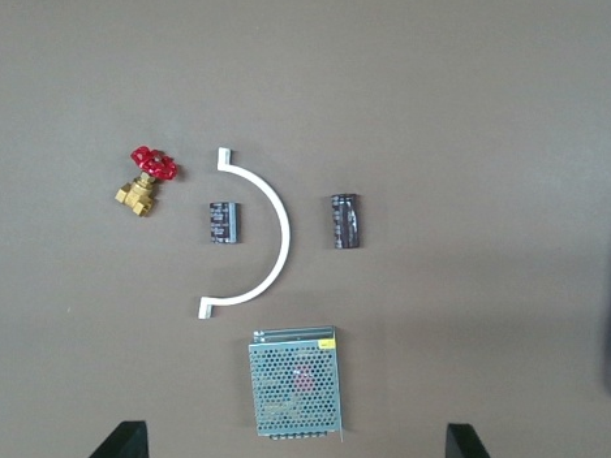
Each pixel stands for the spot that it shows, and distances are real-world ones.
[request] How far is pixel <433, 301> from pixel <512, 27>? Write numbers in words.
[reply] thirty-three centimetres
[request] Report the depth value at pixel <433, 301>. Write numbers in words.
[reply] fifty-nine centimetres
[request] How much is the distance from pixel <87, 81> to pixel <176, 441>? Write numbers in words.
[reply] forty-five centimetres
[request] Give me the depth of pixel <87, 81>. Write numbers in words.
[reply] sixty-one centimetres
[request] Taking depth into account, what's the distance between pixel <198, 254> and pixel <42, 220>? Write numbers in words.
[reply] nineteen centimetres
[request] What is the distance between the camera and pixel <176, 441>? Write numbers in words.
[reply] sixty-two centimetres
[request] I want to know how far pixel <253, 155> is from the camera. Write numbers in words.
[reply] sixty centimetres
